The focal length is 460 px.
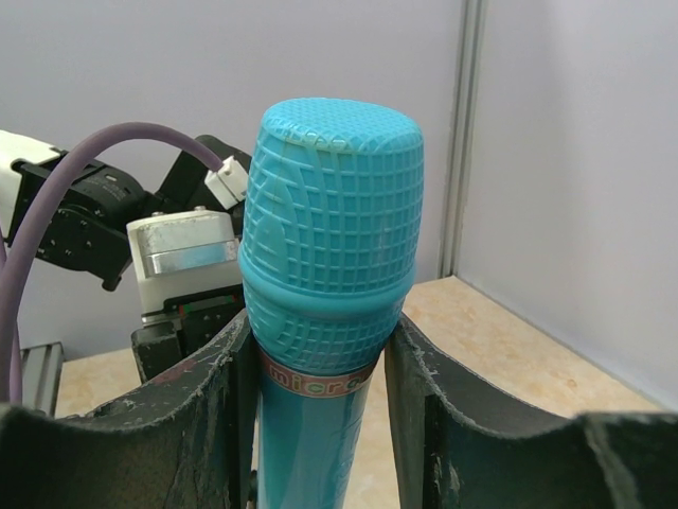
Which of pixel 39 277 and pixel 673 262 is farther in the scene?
pixel 39 277

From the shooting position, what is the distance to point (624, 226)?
62.4cm

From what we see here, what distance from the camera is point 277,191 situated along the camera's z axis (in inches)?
3.70

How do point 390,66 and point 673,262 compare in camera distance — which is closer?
point 673,262

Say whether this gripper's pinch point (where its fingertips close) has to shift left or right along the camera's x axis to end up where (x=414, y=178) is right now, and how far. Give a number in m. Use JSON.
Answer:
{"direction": "right", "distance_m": 0.021}

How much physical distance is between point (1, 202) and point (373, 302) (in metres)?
0.284

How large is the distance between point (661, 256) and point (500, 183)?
11.58 inches

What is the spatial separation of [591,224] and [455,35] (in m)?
0.400

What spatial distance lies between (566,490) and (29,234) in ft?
0.598

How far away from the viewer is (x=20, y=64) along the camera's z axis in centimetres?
56.1

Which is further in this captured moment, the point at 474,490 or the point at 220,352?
the point at 220,352

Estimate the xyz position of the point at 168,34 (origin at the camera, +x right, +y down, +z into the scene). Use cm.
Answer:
(-23.0, -29.7, 61.7)

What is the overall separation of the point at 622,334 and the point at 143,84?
2.486 ft

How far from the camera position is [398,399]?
123mm

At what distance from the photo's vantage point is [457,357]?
68.1 cm

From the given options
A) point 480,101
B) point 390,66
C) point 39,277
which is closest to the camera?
point 39,277

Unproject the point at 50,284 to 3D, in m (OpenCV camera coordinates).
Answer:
(-0.429, 0.045, 0.674)

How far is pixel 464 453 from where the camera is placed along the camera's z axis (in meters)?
0.065

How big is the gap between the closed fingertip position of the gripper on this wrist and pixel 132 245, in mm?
126

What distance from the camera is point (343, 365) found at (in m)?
0.115

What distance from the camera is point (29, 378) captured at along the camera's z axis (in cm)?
63.0

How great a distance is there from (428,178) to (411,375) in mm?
815

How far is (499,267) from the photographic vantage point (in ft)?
2.794

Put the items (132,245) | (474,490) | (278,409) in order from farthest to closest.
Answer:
(132,245) > (278,409) > (474,490)

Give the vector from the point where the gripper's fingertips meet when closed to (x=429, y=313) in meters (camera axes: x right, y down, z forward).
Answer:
(0.162, 0.081, 0.649)

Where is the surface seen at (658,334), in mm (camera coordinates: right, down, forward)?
(424, 106, 602)

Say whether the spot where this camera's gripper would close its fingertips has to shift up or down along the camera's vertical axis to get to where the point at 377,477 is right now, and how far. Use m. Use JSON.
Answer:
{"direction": "down", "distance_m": 0.216}
